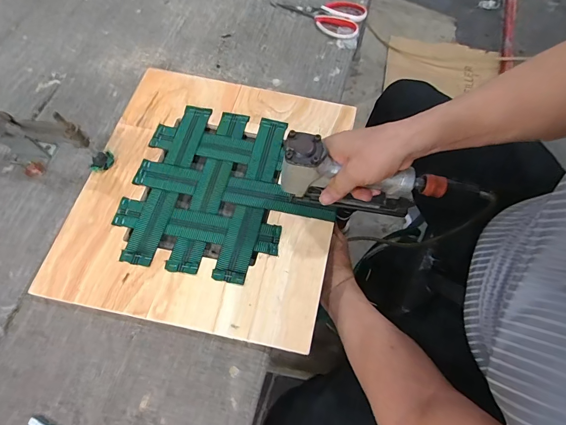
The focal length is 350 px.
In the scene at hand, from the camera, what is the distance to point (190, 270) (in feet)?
1.657

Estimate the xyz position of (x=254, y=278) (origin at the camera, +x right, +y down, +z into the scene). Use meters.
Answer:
(-0.041, 0.093, 0.500)

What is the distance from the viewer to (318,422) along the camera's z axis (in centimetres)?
45.9

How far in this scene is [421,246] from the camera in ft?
2.078

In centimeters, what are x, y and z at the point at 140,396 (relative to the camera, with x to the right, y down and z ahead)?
(-18.3, 23.5, 45.3)

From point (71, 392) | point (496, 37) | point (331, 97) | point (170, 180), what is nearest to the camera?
point (71, 392)

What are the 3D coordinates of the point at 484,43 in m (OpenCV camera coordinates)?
(0.819, -0.686, 1.441)

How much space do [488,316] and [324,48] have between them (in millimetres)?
567

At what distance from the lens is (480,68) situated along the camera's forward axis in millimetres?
1302

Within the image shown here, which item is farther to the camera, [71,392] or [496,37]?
[496,37]

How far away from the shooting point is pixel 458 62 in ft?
4.299

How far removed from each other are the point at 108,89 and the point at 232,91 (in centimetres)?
24.1

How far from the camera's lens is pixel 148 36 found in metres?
0.723

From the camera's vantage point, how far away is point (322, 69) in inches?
26.83

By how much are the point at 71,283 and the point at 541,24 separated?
1865 millimetres

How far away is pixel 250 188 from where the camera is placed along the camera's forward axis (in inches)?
22.28

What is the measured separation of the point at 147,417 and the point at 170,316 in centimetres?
12.3

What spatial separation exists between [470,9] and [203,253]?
1.605 metres

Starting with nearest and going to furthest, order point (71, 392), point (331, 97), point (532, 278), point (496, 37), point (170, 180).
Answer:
point (532, 278) < point (71, 392) < point (170, 180) < point (331, 97) < point (496, 37)

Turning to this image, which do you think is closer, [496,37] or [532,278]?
[532,278]

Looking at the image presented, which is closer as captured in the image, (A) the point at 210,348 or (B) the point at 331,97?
(A) the point at 210,348

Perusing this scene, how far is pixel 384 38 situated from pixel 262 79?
3.197 ft

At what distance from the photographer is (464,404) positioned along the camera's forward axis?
0.355m
